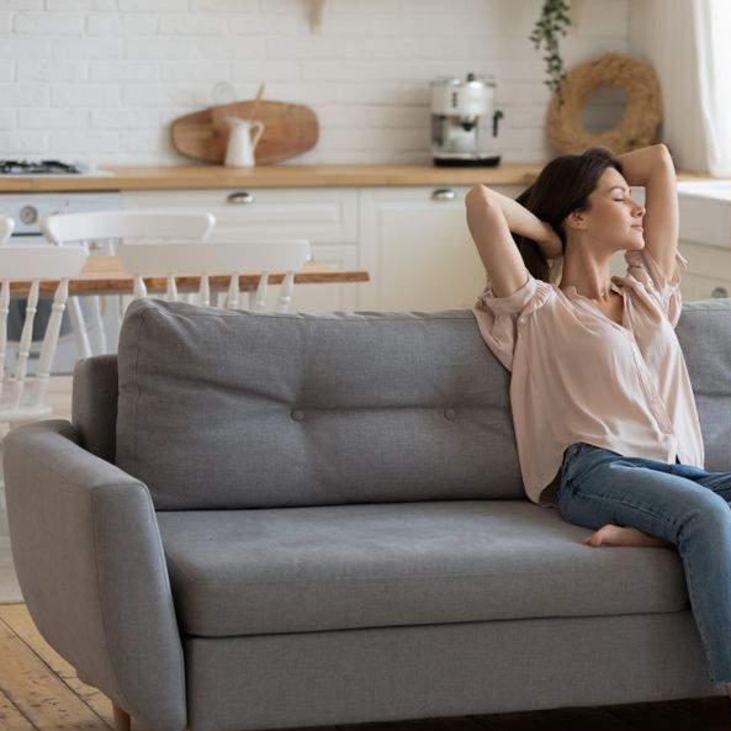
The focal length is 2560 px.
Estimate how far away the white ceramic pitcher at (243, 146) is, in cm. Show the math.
Edges: (243, 119), (243, 169)
True span ~ 18.3 cm
Span in pixels = 169 - 119 = 50 px
Distance from the camera = focal length * true span / span in pixels = 2560 * 18.3 / 50 = 937.0 cm
